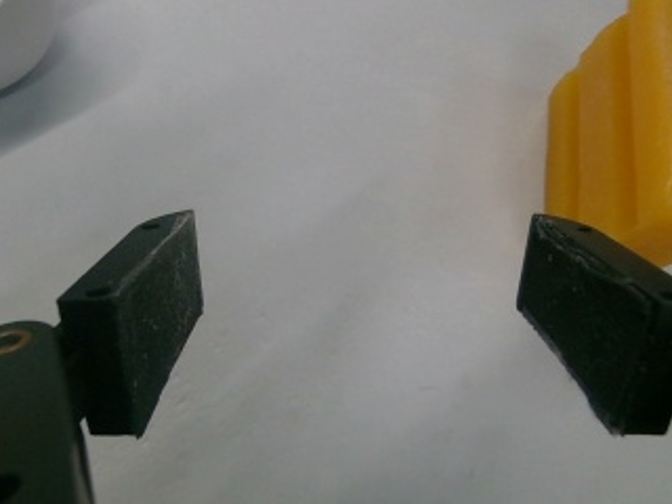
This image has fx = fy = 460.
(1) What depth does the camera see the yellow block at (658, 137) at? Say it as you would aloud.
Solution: Fifteen centimetres.
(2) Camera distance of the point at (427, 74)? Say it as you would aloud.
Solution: Twenty-three centimetres.
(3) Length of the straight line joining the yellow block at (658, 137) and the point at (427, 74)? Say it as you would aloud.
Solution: Eleven centimetres.
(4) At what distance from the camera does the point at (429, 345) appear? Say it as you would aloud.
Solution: Eighteen centimetres.
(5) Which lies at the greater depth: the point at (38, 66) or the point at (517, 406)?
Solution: The point at (38, 66).
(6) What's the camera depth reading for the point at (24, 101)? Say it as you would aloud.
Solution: Twenty centimetres.
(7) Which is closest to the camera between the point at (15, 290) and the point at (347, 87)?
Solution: The point at (15, 290).
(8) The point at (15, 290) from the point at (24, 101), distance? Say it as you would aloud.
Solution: Nine centimetres.
